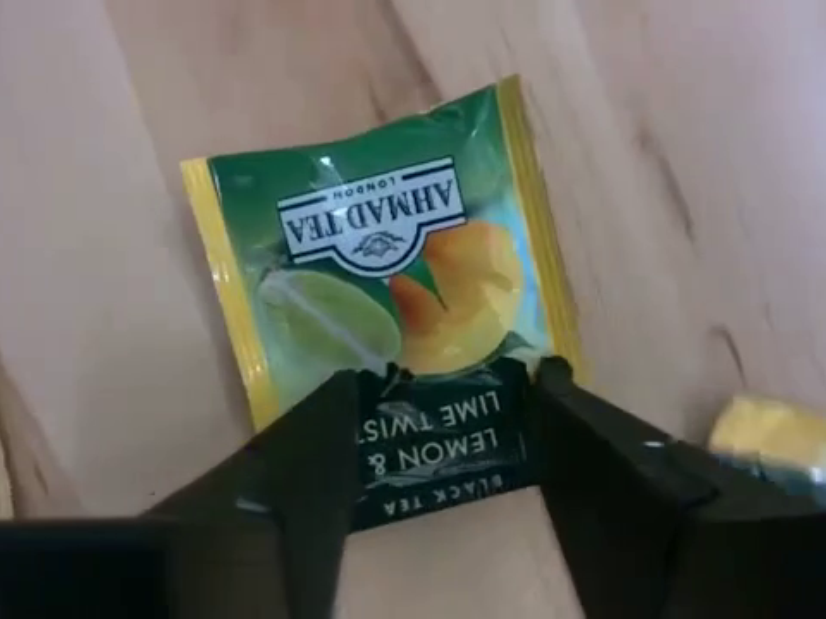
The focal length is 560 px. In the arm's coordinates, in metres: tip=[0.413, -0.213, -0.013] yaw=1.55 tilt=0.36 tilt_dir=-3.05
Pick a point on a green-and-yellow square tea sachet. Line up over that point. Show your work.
Green-and-yellow square tea sachet: pixel (391, 327)
Where the gripper would land: (454, 400)
Error right in the picture ≈ -0.012 m
Error up in the picture ≈ 0.015 m
Picture right, in the arm's axes = (cos(yaw), sin(yaw)) = (cos(1.55), sin(1.55)) = (0.021, 1.000)
Picture up, in the arm's axes = (-sin(yaw), cos(yaw)) = (-1.000, 0.021)
Move = error right · picture right + error up · picture up = -0.012 · (0.021, 1.000) + 0.015 · (-1.000, 0.021) = (-0.015, -0.012) m
Goal = tip + move = (0.413, -0.213) + (-0.015, -0.012) = (0.398, -0.225) m
Distance to move = √((-0.015)² + (-0.012)²) = 0.019 m
Lined up to begin with (within 0.02 m)? 0.019 < 0.02, so yes
